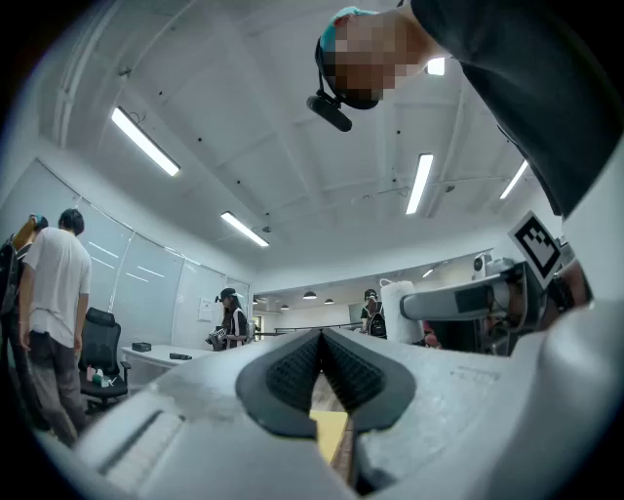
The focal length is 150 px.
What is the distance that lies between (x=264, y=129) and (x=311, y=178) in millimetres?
1200

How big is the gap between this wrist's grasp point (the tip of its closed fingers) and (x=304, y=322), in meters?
6.091

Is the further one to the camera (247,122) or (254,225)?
(254,225)

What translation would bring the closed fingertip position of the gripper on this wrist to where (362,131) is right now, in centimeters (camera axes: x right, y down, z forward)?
(75.0, -201.5, 181.9)

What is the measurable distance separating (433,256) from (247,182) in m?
4.588

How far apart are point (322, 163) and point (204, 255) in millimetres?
3136

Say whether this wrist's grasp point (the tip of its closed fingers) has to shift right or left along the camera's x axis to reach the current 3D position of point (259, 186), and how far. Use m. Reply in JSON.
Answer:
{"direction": "left", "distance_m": 1.162}

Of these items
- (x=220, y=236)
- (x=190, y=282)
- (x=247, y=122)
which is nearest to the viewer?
(x=247, y=122)

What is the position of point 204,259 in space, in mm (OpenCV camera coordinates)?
(-2465, 157, 2808)

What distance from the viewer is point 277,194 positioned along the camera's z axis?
3.051 m

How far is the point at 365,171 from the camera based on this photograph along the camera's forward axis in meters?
2.631

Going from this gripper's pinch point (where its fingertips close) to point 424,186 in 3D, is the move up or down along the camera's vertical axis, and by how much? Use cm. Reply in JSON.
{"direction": "up", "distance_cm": 105.4}

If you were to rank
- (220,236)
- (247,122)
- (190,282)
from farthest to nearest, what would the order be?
(220,236), (190,282), (247,122)

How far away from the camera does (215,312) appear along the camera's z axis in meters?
2.776

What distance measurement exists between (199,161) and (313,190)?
2236 millimetres

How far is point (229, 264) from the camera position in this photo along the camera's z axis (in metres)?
3.510

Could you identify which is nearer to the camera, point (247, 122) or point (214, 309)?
point (247, 122)

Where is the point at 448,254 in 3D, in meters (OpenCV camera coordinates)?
(3.363, 0.054, 2.954)

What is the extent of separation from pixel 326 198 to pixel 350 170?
854 mm

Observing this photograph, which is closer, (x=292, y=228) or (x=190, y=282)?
(x=190, y=282)

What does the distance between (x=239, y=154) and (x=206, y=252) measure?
7.208ft

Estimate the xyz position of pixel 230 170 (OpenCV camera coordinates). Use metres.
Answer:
(-1.615, -1.560, 2.363)

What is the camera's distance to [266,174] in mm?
2579

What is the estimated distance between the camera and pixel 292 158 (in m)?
2.252

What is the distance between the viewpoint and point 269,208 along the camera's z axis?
11.125 feet

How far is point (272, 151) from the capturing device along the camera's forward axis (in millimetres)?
2192

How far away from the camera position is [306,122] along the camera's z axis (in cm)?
180.4
